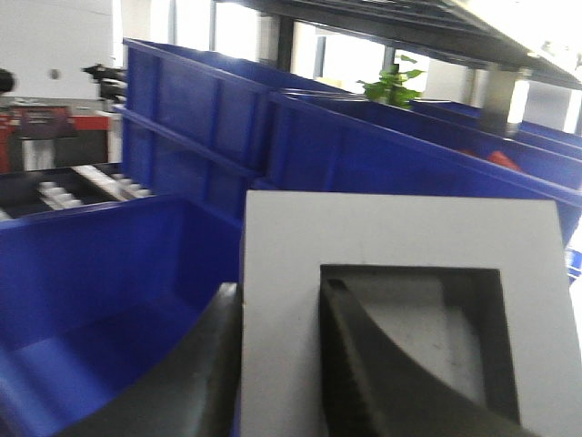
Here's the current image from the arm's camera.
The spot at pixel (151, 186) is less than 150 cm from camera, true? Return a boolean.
True
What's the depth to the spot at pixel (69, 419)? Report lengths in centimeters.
Roughly 47.9 cm.
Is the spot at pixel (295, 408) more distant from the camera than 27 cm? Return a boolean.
False
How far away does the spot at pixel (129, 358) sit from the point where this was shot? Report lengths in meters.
Approximately 0.578 m.
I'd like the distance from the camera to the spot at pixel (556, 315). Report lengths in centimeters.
The depth is 12.8 cm.
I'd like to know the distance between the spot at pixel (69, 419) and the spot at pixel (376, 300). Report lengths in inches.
Straight line: 18.7 in.
